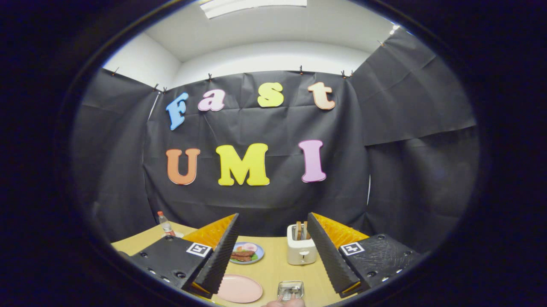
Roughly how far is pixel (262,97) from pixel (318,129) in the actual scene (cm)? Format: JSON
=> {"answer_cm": 52.2}
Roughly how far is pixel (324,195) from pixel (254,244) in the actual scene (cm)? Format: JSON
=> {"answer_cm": 55.8}
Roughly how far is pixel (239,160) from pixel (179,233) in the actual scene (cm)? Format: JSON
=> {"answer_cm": 73.0}
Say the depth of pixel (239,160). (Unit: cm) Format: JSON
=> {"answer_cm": 89.0}
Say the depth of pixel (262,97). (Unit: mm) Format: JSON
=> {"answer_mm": 995}
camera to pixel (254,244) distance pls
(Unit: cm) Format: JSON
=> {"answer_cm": 57.0}
